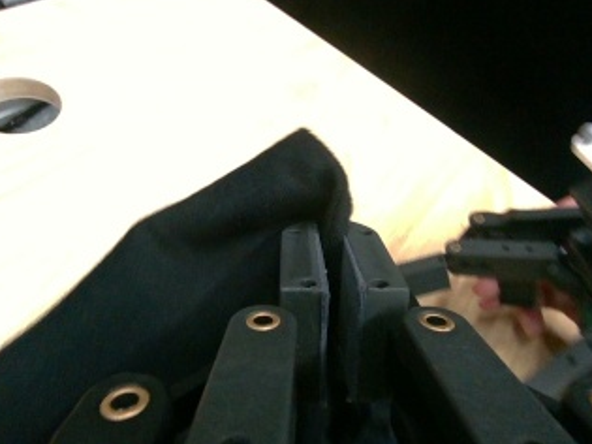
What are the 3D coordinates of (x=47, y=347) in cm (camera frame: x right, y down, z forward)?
(-10.2, 5.1, 16.4)

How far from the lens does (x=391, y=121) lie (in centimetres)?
34.6

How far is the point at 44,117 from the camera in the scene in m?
0.25

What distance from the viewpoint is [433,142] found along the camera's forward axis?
347 millimetres

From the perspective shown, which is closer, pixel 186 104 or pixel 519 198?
pixel 186 104

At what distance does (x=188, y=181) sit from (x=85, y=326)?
0.358ft

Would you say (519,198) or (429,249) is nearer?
(429,249)

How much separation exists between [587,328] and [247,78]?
27.1 centimetres

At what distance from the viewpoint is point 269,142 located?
0.953 feet

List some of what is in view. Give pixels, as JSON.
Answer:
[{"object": "black cloth", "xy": [196, 249]}]

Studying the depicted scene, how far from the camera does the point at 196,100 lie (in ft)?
0.96

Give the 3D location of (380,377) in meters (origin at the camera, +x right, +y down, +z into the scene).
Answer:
(0.016, 0.029, 0.076)

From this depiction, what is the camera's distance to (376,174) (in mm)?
304

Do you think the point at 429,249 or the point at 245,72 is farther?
the point at 245,72

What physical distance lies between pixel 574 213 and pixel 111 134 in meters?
0.26

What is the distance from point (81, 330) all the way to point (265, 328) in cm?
13.6

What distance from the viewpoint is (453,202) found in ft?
1.02

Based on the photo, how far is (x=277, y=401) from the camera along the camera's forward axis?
0.05 metres
